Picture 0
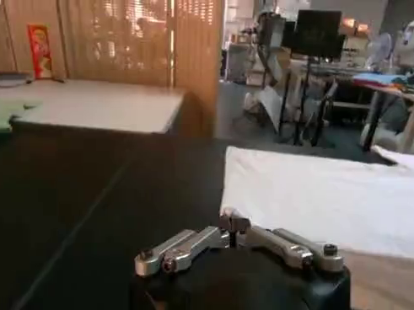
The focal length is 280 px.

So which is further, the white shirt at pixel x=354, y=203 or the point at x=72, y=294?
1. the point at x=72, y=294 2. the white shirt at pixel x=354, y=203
2
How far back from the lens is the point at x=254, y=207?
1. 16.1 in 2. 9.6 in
1
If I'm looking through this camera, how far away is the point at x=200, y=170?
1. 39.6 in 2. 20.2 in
2
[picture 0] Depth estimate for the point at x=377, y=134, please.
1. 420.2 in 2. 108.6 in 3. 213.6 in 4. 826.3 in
2
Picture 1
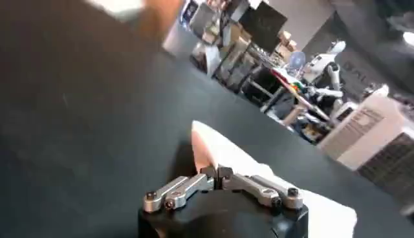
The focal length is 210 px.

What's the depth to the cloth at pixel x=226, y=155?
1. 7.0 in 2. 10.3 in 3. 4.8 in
2
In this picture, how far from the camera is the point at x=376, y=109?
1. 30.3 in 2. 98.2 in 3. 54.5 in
3
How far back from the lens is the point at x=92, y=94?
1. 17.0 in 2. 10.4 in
2
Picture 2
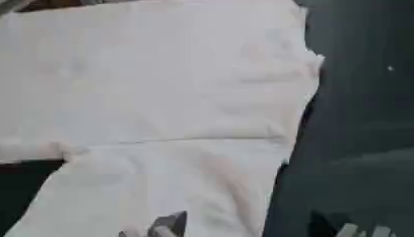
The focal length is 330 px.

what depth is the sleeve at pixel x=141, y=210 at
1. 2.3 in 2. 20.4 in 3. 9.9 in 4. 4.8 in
3
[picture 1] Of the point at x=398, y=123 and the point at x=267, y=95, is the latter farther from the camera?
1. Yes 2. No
1
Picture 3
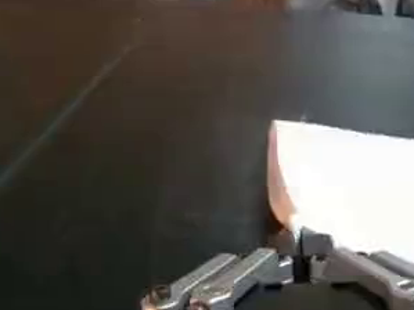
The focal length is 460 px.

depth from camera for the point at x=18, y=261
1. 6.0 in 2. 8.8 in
2
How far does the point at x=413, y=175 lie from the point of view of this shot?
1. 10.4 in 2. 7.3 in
1
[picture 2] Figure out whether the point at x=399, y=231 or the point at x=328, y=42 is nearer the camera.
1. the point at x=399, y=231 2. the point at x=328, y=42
1
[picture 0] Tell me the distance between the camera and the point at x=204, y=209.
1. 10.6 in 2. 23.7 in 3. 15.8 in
3
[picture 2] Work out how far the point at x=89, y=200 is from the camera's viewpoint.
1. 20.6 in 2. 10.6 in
2
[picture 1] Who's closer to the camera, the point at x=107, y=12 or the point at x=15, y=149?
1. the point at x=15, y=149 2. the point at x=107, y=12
1
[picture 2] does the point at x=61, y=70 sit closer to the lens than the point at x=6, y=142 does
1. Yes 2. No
2
